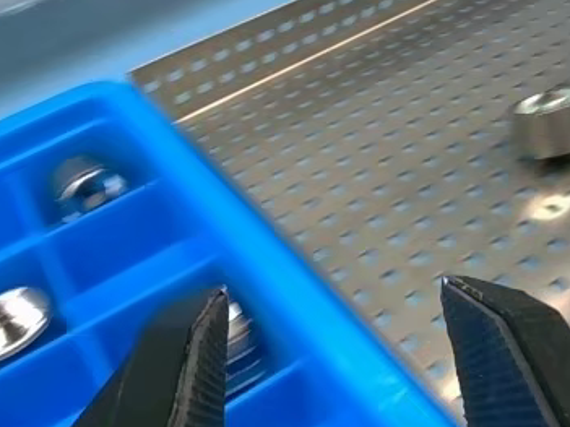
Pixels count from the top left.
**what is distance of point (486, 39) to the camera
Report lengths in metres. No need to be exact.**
About 0.41 metres

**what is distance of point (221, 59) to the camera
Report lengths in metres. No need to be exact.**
About 0.41 metres

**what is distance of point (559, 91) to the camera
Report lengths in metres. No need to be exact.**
About 0.31 metres

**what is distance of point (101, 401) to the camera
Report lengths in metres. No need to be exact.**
About 0.07 metres

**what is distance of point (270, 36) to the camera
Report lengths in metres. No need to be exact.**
About 0.42 metres

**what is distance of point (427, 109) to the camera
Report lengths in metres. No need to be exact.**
About 0.37 metres

